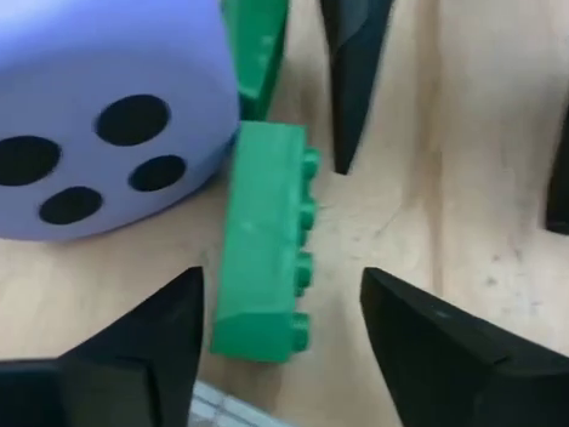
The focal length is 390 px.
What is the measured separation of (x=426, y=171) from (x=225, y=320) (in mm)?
94

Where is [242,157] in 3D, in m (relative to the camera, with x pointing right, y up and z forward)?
(-0.012, 0.015, 0.106)

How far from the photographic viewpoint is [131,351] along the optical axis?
2.34 inches

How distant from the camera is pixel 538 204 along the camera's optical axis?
144 millimetres

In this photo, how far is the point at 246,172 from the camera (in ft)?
0.34

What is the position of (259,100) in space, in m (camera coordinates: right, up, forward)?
(-0.008, 0.034, 0.116)

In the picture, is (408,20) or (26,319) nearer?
(26,319)

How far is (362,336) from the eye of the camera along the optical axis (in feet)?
0.40

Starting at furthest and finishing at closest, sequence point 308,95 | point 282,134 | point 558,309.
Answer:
point 308,95 > point 558,309 > point 282,134

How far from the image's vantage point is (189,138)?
10.2cm

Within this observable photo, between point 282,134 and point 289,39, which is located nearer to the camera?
point 282,134

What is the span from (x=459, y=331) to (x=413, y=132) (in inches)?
3.80

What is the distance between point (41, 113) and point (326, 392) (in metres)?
0.10

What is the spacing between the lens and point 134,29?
0.225 feet

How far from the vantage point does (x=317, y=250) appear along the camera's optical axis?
0.13m

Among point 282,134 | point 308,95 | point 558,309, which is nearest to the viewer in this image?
point 282,134

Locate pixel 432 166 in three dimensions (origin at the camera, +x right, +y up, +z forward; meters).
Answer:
(0.053, 0.017, 0.146)

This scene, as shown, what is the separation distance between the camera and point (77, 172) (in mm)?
90

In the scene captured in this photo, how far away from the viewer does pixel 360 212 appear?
0.14 metres

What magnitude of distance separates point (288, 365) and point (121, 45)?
96mm

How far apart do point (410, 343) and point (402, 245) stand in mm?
57
